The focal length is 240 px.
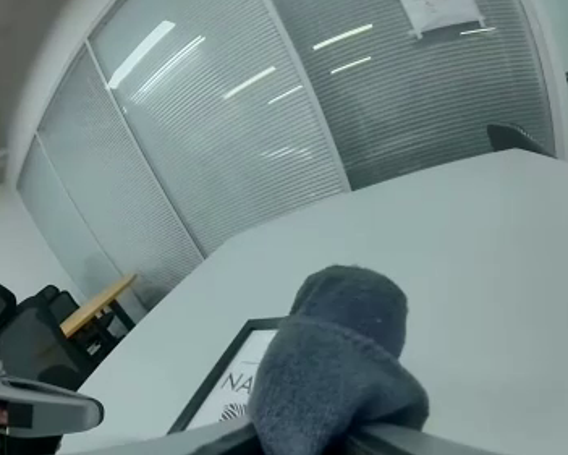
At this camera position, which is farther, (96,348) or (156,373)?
(96,348)

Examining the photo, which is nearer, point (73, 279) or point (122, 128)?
point (122, 128)

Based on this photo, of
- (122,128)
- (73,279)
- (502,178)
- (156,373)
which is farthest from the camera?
(73,279)

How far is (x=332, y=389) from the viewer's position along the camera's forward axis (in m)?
0.068

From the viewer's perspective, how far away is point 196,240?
171.2 cm

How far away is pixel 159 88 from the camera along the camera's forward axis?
138.0 centimetres

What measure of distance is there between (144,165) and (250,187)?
0.792 metres

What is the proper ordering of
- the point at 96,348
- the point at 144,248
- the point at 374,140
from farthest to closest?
the point at 96,348
the point at 144,248
the point at 374,140

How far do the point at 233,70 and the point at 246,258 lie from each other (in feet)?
3.632

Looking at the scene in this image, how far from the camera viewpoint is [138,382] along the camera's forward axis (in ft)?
0.942

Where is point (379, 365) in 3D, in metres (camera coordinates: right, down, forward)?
(0.034, 0.047, 0.073)

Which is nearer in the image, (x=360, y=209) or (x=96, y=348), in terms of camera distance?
(x=360, y=209)

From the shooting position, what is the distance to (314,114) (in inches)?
47.34

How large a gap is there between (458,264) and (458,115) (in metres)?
1.150

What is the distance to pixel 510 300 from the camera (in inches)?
6.18

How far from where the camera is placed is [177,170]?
61.02 inches

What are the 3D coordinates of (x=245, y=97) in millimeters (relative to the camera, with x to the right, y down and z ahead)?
(-200, -676, 1273)

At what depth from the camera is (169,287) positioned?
2.003m

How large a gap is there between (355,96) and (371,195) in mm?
727

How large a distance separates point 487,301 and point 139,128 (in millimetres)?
1889

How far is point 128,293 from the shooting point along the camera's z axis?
226.2 cm

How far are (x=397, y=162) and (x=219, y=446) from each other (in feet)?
4.330

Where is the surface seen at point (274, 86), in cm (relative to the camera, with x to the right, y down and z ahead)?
(-5.2, -70.3, 121.2)
